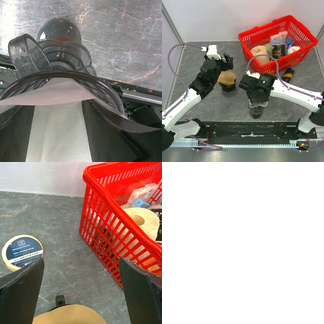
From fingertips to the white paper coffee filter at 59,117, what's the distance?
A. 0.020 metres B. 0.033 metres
A
